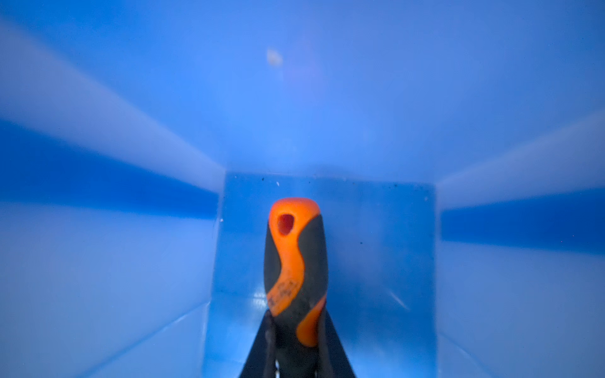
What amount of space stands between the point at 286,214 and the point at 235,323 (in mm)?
81

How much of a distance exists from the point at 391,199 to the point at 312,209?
2.50 inches

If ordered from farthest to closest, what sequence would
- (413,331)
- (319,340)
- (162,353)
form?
(413,331)
(162,353)
(319,340)

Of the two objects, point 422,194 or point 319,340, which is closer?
point 319,340

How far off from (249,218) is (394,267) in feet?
0.289

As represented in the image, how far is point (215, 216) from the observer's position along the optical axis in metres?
0.126

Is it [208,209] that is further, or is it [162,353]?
[208,209]

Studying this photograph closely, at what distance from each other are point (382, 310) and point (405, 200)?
0.059m

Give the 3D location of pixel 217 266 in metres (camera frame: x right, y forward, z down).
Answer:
(-0.048, 0.128, 0.039)

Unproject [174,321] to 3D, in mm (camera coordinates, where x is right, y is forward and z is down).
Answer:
(-57, 98, 54)

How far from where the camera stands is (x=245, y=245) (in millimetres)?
128

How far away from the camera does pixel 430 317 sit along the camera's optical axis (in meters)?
0.113

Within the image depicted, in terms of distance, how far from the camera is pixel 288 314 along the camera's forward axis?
0.240 feet

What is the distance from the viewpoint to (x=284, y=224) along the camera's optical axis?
8.1 cm

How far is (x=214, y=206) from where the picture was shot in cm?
12.4

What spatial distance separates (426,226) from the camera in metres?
0.119

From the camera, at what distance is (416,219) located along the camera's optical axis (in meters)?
0.120

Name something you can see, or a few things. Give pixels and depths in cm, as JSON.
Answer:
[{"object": "screwdriver", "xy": [296, 261], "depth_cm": 7.6}]
